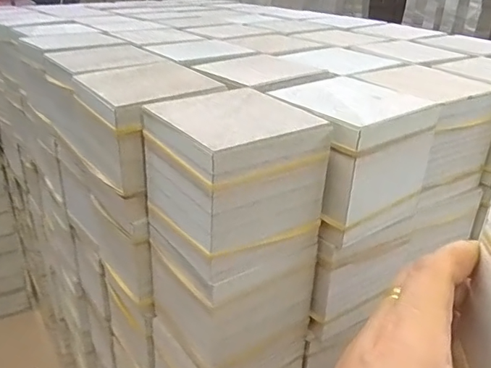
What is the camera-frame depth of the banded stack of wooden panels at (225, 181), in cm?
32.9
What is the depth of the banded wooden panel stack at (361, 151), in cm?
36.6
